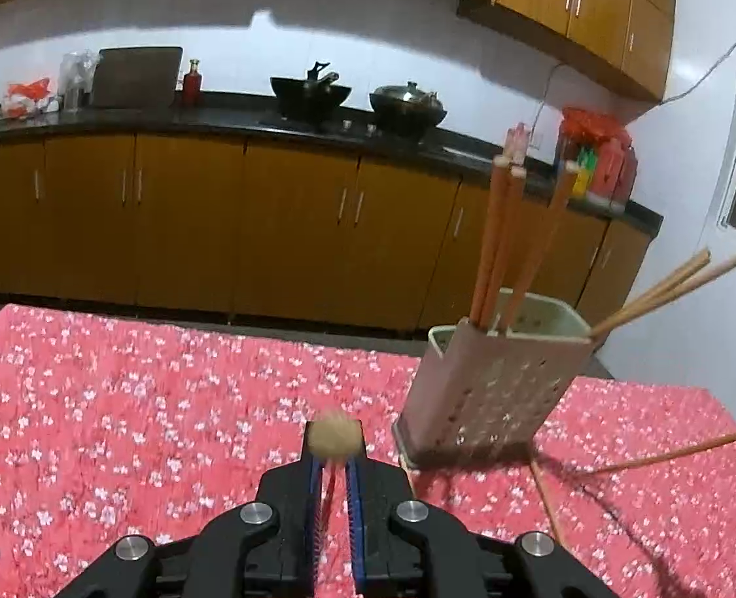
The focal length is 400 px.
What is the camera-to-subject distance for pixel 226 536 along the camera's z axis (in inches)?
2.40

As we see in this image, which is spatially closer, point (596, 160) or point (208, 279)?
point (208, 279)

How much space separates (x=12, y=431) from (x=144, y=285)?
4.137ft

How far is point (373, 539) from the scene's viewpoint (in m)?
0.066

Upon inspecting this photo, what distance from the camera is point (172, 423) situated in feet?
0.945

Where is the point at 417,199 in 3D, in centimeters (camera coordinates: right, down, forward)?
(17.7, -35.5, 140.2)

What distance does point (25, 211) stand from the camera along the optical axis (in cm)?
107.5

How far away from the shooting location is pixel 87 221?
117.0cm

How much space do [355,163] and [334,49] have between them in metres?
0.733

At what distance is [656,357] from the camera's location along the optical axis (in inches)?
63.82

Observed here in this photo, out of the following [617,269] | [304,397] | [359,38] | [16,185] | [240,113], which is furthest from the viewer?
[617,269]

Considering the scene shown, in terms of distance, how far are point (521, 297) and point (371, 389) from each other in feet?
0.671

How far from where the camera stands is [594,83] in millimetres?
1822

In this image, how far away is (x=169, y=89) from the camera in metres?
1.451

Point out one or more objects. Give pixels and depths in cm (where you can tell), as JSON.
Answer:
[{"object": "chopstick", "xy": [333, 439]}, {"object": "red floral table", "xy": [74, 431], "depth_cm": 24.5}, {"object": "perforated pale utensil holder", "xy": [492, 392], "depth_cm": 28.6}]

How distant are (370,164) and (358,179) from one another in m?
0.066

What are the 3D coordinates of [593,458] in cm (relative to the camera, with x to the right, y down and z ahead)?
(25.4, 16.8, 37.1)

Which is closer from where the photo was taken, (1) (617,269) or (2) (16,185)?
(2) (16,185)
